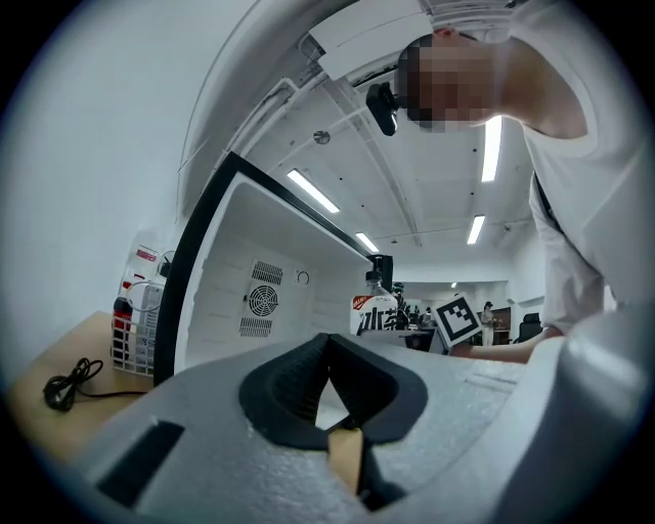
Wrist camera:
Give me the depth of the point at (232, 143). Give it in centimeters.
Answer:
Around 157.8 cm.
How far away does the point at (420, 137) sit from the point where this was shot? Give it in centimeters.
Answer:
Maybe 174.4 cm.
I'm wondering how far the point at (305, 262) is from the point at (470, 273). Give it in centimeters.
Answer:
I'd say 563.2 cm.
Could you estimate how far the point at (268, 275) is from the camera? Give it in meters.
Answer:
It's 0.411 m away.
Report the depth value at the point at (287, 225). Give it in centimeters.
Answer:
Somewhere near 27.5 cm.
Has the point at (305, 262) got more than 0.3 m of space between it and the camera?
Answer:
yes
